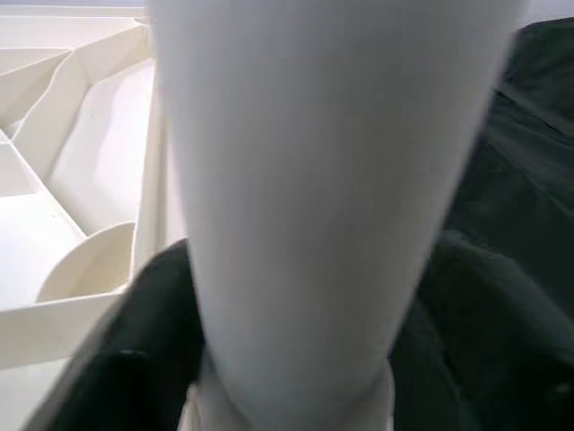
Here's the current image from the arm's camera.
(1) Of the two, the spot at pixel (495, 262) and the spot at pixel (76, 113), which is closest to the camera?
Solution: spot at pixel (495, 262)
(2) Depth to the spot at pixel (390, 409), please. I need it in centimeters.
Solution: 6.8
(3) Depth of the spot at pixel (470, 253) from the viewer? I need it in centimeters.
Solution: 6.8
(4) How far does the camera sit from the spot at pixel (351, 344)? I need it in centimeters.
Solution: 5.6
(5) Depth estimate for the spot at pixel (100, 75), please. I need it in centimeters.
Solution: 29.8
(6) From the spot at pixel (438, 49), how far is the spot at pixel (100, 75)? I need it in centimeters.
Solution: 32.5
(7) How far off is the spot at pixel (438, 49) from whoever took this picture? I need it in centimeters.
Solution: 3.7
